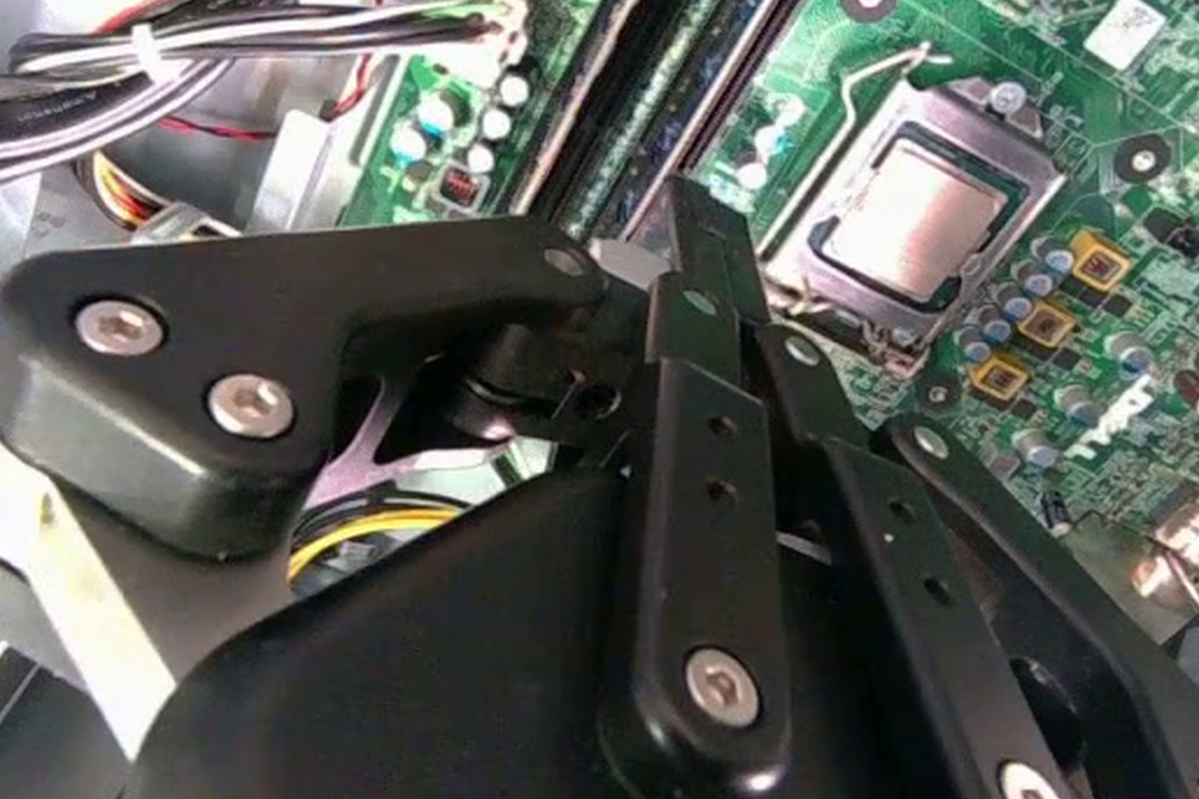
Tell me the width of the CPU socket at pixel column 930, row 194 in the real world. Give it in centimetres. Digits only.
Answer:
6.3
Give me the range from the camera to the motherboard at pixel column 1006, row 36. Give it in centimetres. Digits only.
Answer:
19.5
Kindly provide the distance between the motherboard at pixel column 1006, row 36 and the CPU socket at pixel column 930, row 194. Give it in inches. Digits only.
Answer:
1.5
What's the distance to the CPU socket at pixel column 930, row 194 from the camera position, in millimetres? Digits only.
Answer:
207
